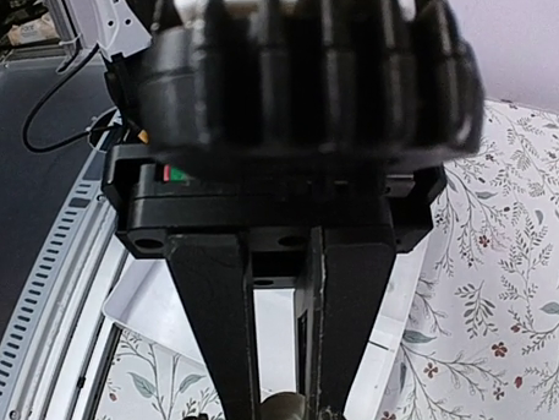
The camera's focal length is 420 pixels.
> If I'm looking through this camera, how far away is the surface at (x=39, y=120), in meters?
0.579 m
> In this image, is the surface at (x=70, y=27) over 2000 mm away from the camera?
No
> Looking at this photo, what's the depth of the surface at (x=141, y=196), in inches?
4.1 in
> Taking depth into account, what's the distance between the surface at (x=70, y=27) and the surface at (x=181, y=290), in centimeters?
74.1 cm
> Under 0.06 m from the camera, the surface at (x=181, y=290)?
No
